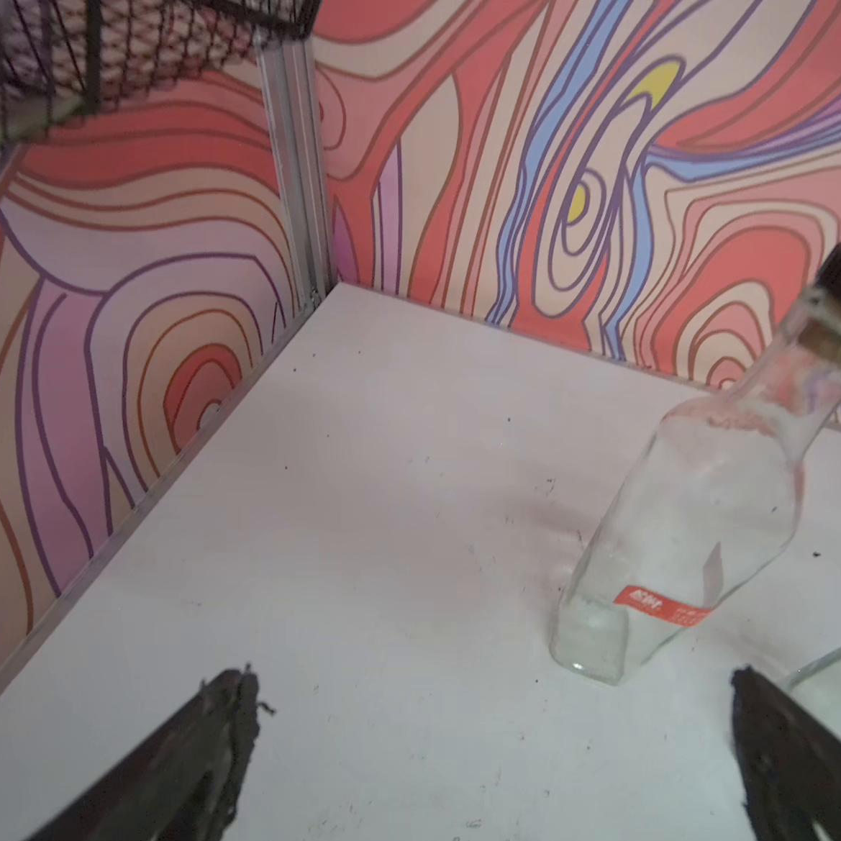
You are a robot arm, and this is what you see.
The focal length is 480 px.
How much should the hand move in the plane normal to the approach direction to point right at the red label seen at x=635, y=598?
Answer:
right: 7.1 centimetres / down: 8.2 centimetres
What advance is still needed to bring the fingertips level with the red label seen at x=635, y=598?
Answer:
10.5 centimetres
